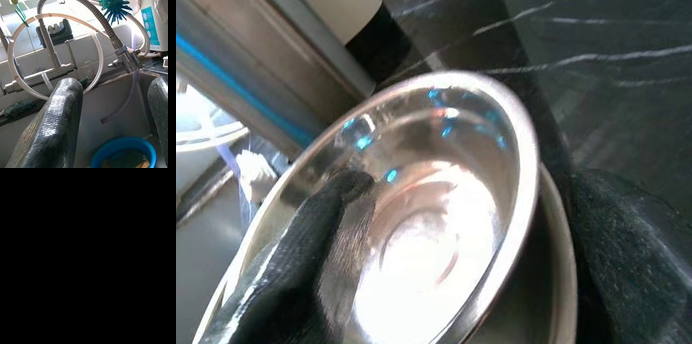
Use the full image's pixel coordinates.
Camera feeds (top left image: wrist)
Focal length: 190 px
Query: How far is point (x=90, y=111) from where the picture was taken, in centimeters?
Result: 49.1 centimeters
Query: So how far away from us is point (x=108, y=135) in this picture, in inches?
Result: 20.2 inches
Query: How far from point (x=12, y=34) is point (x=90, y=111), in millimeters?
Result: 273 millimeters
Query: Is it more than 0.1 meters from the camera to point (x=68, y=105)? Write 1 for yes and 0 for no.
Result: 0
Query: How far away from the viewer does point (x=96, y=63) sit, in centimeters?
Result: 50.5 centimeters
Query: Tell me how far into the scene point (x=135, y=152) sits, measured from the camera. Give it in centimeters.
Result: 47.0 centimeters
